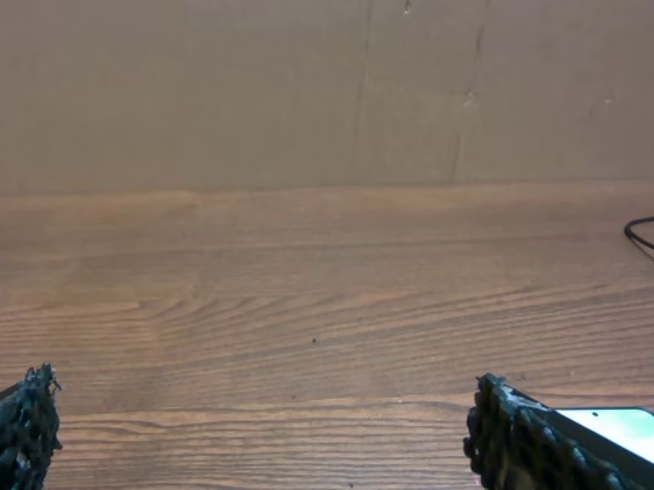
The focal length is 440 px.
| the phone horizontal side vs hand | right |
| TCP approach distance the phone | 12.5 cm |
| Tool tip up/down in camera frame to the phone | down |
